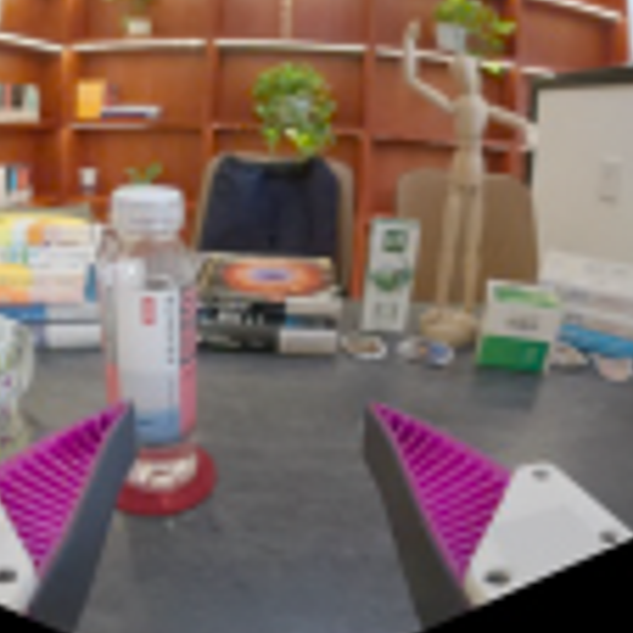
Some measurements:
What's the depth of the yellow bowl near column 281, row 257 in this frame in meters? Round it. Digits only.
can't see any yellow bowl
Guess how far the spot at pixel column 456, row 523 is from the lens. Use meters. Round it. Digits only.
0.1
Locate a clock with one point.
not in the image
